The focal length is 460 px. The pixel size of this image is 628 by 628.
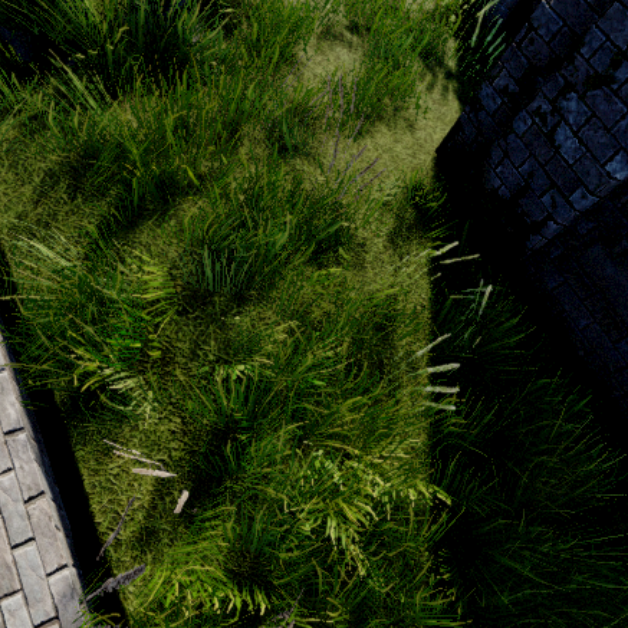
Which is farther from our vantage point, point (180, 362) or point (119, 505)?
point (180, 362)

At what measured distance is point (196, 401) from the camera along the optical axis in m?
2.90

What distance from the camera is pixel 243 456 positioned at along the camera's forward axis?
277 cm

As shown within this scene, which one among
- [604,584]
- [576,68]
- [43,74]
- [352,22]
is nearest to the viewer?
[604,584]

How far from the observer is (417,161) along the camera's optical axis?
467 cm

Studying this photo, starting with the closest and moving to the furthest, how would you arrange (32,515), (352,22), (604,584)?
(32,515) < (604,584) < (352,22)

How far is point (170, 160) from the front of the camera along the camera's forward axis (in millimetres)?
3319

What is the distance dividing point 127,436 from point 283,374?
100 centimetres

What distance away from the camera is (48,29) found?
13.3 ft

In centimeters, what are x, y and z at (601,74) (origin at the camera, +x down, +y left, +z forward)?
(-172, -206, 303)

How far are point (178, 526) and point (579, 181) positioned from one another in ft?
12.1

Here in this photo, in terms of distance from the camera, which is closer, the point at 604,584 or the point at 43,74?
the point at 604,584

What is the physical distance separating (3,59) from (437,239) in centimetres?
407

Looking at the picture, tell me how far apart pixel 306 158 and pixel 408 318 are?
186cm

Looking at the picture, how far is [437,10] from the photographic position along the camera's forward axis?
5873 millimetres

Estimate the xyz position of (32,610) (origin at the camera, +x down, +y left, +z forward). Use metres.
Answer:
(1.38, 1.30, 2.36)

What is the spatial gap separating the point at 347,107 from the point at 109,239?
2542mm

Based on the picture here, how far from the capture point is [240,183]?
11.7 feet

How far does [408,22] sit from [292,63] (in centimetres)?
167

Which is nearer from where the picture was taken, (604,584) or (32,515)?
(32,515)

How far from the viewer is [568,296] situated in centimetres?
401

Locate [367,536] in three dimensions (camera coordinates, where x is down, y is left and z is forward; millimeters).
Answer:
(1338, -333, 2823)

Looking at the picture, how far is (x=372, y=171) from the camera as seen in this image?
4.44 meters
